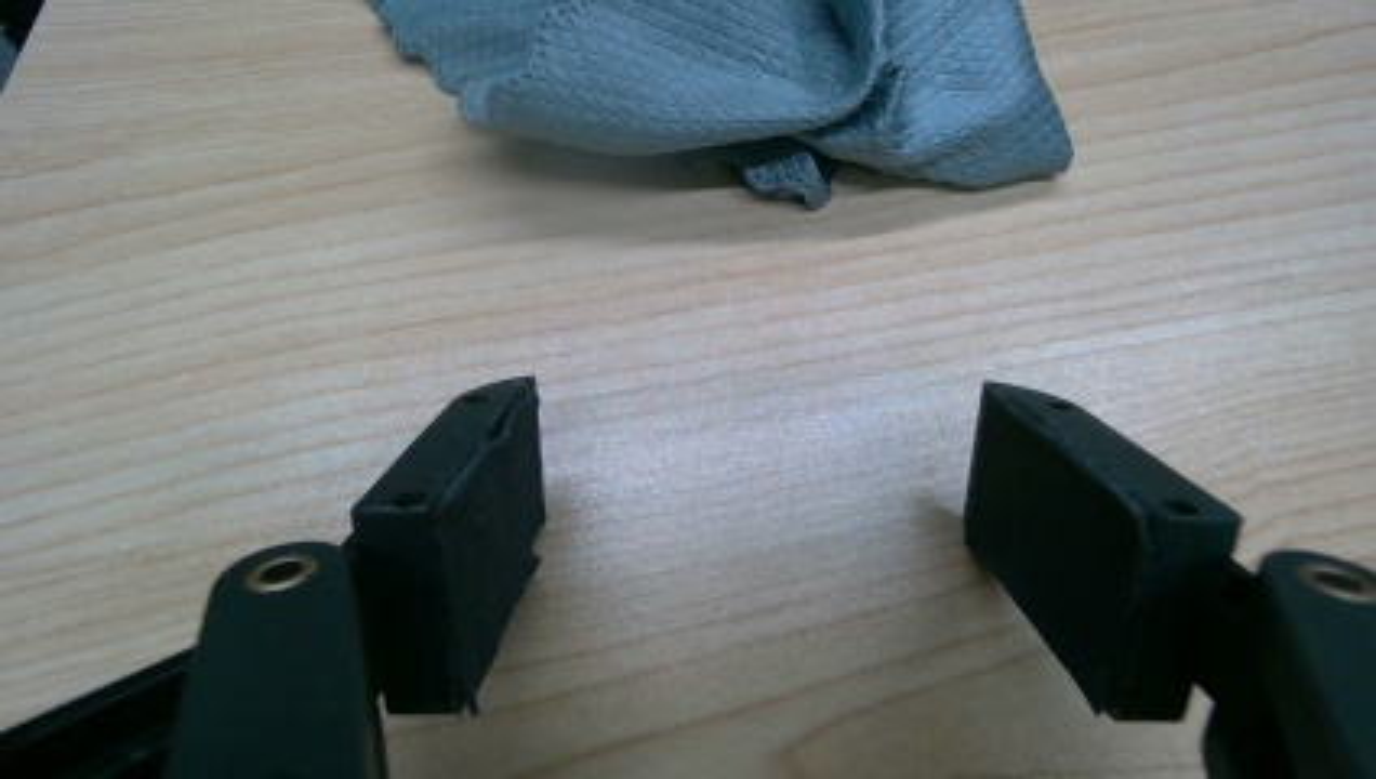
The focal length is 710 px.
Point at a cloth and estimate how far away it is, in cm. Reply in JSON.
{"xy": [731, 76], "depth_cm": 13.6}
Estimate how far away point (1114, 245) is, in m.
0.13
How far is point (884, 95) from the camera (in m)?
0.14
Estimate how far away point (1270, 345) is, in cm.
12.2
